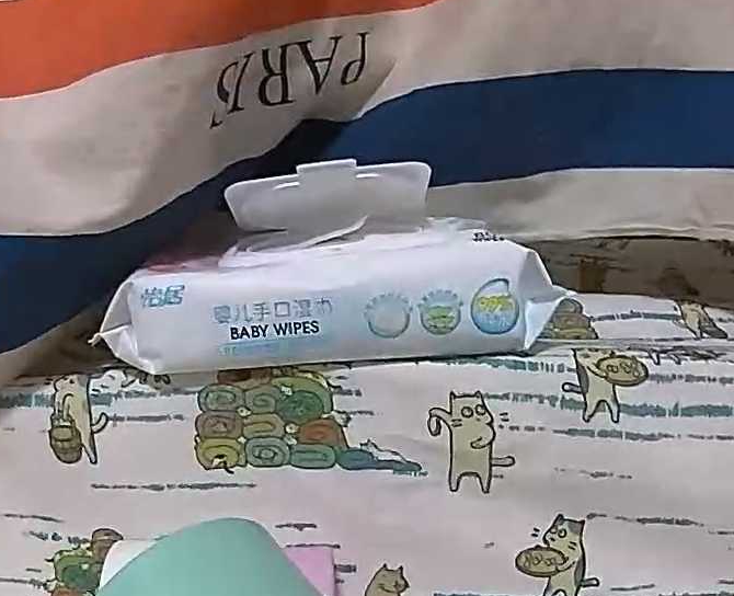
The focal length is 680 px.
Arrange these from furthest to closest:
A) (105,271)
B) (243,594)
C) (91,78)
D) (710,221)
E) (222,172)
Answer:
(710,221), (222,172), (105,271), (91,78), (243,594)

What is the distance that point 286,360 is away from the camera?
0.312m

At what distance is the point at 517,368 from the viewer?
321 millimetres

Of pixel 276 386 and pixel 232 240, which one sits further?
pixel 232 240

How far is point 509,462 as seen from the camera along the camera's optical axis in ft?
1.045

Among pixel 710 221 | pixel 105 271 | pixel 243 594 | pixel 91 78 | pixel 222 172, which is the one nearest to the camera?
pixel 243 594

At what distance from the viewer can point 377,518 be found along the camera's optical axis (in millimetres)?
325

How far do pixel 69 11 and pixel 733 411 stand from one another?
0.394 m

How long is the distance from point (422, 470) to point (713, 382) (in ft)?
0.528

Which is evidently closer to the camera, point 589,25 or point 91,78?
point 91,78

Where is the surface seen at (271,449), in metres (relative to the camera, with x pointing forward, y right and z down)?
(0.323, -0.048, 0.074)

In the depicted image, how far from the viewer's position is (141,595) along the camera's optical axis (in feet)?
0.610

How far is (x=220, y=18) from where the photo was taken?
0.285 meters

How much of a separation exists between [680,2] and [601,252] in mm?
190

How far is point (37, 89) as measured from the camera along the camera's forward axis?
0.284 m

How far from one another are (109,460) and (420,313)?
17.3 centimetres

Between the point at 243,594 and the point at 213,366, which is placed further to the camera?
the point at 213,366

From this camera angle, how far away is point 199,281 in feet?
0.990

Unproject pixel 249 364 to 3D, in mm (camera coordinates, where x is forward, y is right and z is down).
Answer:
(311, -55, 30)

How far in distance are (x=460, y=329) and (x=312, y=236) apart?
0.099 meters

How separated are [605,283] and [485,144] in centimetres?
15.8

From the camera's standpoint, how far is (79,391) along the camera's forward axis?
31.9 centimetres

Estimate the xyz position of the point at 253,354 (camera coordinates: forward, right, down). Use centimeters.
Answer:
(30.8, -5.2, 2.5)
